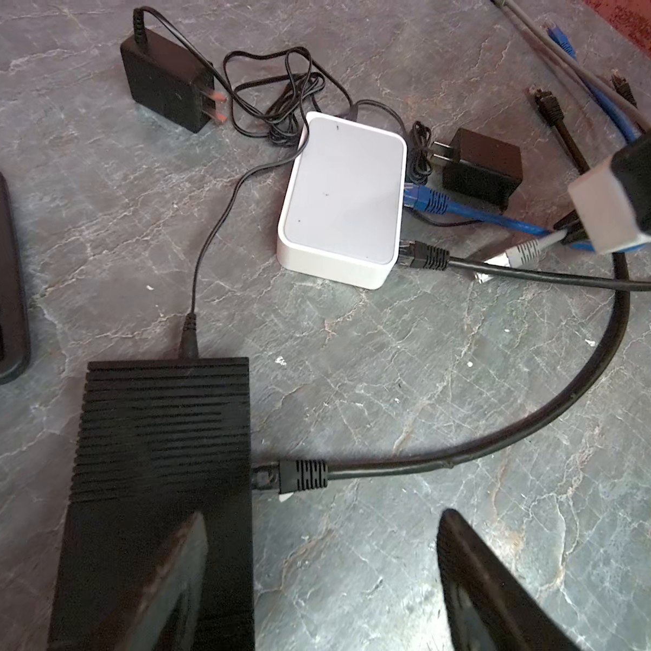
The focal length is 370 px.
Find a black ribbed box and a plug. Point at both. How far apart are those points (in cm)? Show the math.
Black ribbed box: at (164, 423), depth ~ 15.0 cm
Plug: at (482, 172), depth ~ 25.9 cm
Offset in the image plane ~ 22.5 cm
Depth offset = 25.9 - 15.0 = 10.9 cm
Total distance = sqrt(offset in the image plane**2 + depth offset**2) = sqrt(22.5**2 + 10.9**2) = 25.0 cm
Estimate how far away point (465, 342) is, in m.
0.226
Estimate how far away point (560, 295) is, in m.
0.257
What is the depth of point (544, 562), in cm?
18.3
